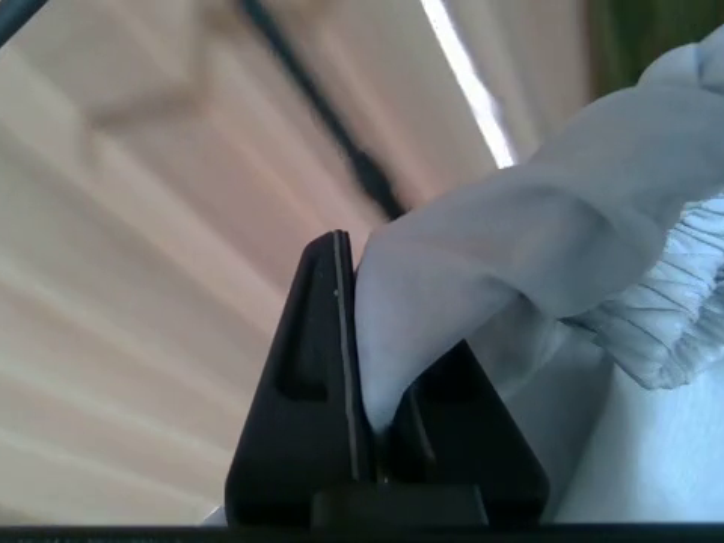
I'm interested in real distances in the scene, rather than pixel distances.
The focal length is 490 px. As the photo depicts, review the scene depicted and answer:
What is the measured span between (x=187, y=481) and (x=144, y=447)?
197 millimetres

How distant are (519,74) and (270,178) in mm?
344

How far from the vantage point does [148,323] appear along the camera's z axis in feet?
2.52

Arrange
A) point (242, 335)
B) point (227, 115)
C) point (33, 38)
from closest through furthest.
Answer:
point (33, 38) < point (227, 115) < point (242, 335)

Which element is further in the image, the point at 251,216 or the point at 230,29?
the point at 251,216

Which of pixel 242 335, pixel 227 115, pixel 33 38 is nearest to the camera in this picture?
pixel 33 38

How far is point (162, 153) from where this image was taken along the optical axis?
0.57m

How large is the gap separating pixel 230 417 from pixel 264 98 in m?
0.69

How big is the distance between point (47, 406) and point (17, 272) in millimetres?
306

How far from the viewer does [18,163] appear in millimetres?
547

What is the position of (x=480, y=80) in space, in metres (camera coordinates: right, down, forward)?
(0.139, -0.227, 0.600)

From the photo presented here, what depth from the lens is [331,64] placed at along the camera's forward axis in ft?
1.95

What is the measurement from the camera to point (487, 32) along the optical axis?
551mm

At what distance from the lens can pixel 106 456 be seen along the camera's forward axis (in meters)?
0.95

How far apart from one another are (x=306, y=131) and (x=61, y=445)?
0.76 metres

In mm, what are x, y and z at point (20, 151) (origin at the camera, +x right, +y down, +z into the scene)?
(-400, -141, 540)

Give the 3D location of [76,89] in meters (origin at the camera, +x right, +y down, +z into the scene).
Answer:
(-0.298, -0.190, 0.486)

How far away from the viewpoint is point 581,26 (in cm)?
59.8

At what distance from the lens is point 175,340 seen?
0.81 meters

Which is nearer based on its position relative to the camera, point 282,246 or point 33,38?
point 33,38

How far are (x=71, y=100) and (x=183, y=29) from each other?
14.0 centimetres

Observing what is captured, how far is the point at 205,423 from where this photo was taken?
99.3 centimetres

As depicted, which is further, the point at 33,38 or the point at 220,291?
the point at 220,291
